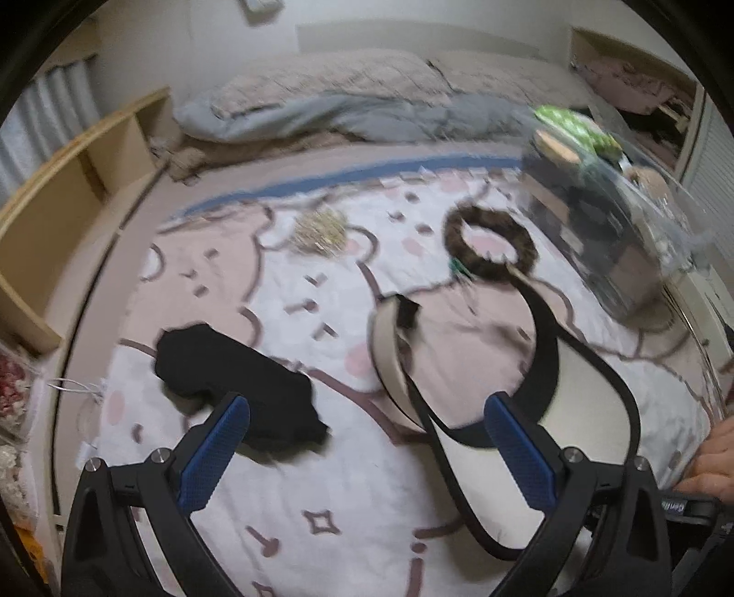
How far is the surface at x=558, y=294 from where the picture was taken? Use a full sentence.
From the viewpoint of this photo, the surface at x=558, y=294 is 34.1 cm away.
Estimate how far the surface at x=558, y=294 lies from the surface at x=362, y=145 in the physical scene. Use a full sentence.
The distance of the surface at x=362, y=145 from the surface at x=558, y=294 is about 57.7 cm.
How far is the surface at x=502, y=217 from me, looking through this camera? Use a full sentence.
The camera sees the surface at x=502, y=217 at a depth of 40.6 cm.
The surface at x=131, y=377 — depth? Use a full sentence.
The camera's distance to the surface at x=131, y=377 comes out to 28.4 cm.
